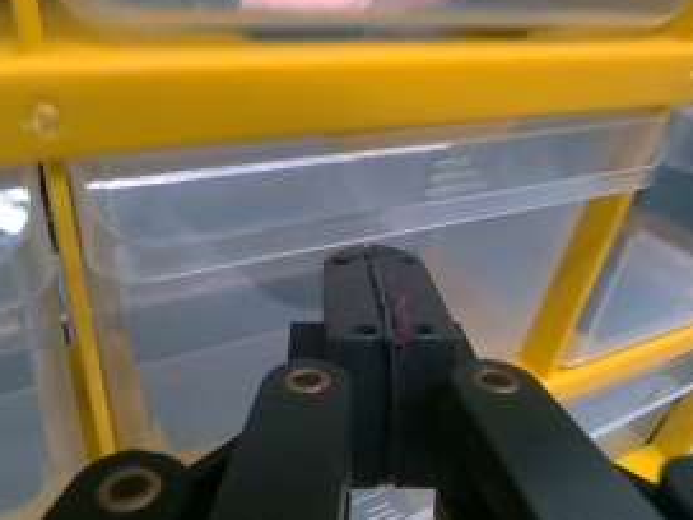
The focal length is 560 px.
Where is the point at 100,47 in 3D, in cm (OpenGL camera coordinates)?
(-3.0, 2.6, -6.5)

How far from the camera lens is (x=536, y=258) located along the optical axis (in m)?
0.145

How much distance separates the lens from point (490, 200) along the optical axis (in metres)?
0.120

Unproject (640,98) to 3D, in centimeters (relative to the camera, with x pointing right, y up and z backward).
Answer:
(5.9, 3.2, -11.4)

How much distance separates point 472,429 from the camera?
0.223ft

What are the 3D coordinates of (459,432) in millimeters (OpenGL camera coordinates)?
(15, -22, -72)

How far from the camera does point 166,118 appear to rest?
0.233 feet

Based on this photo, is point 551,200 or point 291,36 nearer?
point 291,36

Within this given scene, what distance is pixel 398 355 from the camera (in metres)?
0.082

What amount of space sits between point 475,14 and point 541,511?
73 mm

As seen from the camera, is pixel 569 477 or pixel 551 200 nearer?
pixel 569 477

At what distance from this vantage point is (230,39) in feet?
0.241

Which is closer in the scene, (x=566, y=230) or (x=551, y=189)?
(x=551, y=189)

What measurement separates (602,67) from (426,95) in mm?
38

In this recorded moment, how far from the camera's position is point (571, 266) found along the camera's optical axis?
15.3cm

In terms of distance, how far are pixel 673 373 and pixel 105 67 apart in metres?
0.218

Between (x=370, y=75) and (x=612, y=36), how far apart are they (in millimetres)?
56

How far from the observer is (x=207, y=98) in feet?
0.236

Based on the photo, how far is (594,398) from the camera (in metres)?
0.191

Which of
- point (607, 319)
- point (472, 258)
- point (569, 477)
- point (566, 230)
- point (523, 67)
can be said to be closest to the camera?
point (569, 477)

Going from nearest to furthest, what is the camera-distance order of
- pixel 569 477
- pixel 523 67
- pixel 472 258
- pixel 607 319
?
1. pixel 569 477
2. pixel 523 67
3. pixel 472 258
4. pixel 607 319

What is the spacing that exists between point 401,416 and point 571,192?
2.99 inches

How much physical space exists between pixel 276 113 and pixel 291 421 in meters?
0.042
